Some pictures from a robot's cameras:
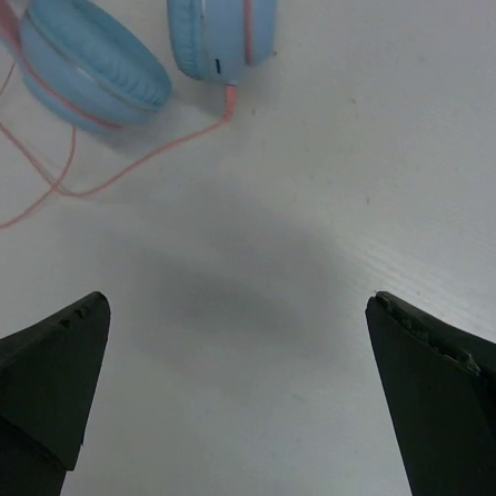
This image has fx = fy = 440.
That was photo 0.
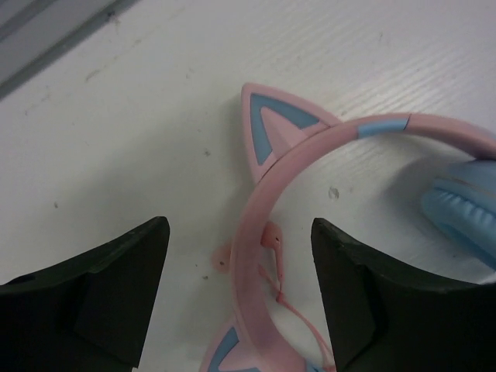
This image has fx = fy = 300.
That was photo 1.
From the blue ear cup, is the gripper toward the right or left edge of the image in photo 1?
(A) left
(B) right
(A) left
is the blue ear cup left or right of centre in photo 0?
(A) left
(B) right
(A) left
